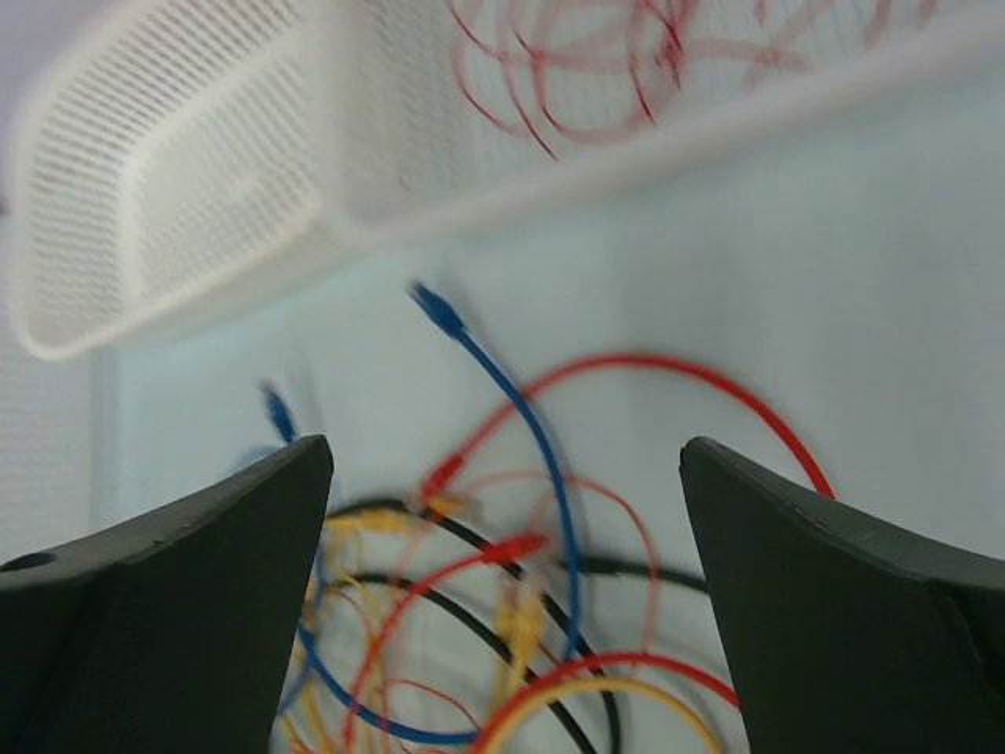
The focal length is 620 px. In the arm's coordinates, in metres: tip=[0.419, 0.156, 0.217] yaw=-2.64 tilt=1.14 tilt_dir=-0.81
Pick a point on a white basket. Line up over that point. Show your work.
White basket: pixel (416, 164)
Going straight down, the gripper lands at: (693, 470)
Offset right in the image ≈ -0.127 m
Offset up in the image ≈ 0.174 m
Image right, in the arm's axes = (cos(yaw), sin(yaw)) = (cos(-2.64), sin(-2.64)) = (-0.877, -0.481)
Image up, in the arm's axes = (-sin(yaw), cos(yaw)) = (0.481, -0.877)
Move = offset right × image right + offset up × image up = -0.127 × (-0.877, -0.481) + 0.174 × (0.481, -0.877) = (0.195, -0.092) m
Target = tip + move = (0.419, 0.156) + (0.195, -0.092) = (0.614, 0.064) m
Distance to move = √(0.195² + (-0.092)²) = 0.216 m
Lined up already (within 0.02 m)? 0.216 ≥ 0.02, so no
